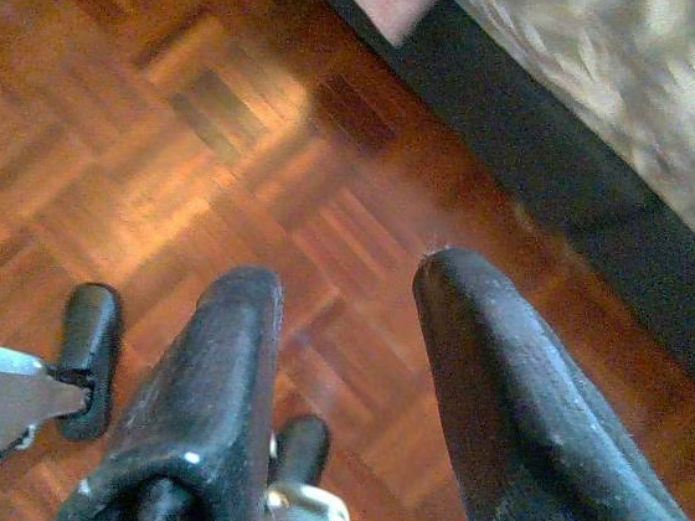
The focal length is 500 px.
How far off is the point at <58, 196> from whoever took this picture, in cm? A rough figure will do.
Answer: 67 cm from the camera.
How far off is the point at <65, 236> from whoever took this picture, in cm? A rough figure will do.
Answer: 67 cm from the camera.
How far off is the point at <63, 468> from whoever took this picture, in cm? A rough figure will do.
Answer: 64 cm from the camera.
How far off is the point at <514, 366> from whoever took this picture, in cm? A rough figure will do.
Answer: 6 cm from the camera.
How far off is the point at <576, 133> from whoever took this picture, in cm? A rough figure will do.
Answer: 52 cm from the camera.
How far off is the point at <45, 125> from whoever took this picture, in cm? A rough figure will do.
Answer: 68 cm from the camera.
